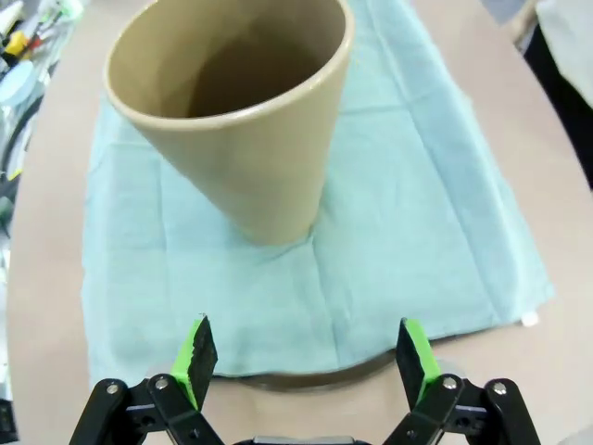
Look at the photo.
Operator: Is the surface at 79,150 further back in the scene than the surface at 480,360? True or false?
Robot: true
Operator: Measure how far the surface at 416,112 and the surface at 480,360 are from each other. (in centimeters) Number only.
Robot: 20.1
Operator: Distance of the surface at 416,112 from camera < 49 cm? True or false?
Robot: true
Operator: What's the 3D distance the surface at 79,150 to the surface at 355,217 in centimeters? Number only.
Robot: 27.6
